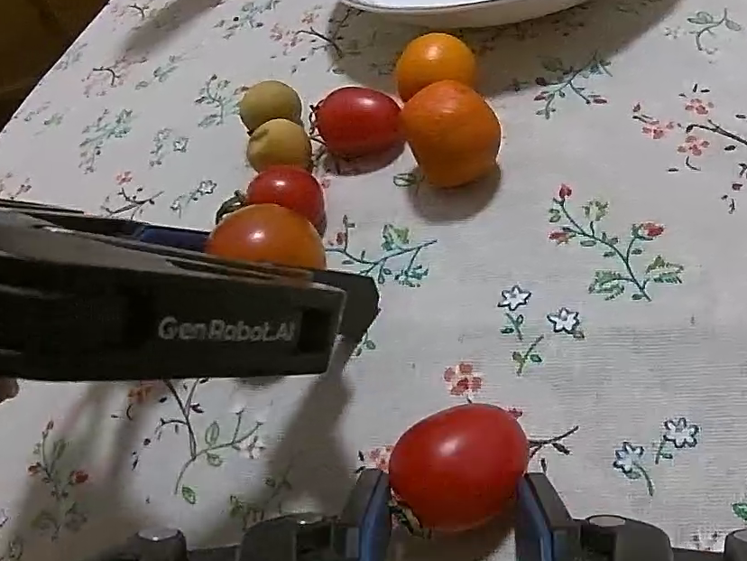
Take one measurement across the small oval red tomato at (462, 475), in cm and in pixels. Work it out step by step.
Physical size: about 2.6 cm
Edges: (438, 413), (483, 526)
Size in the image = sqrt((483 - 438)^2 + (526 - 413)^2) = 122 px
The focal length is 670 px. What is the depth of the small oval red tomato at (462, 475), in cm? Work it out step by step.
Distance from the camera = focal length * physical size / size in the image = 670 * 2.6 / 122 = 14.3 cm
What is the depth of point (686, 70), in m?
0.231
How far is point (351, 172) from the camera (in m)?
0.253
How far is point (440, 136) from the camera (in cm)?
21.1
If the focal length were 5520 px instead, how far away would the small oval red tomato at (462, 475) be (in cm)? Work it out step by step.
Distance from the camera = focal length * physical size / size in the image = 5520 * 2.6 / 122 = 117.6 cm
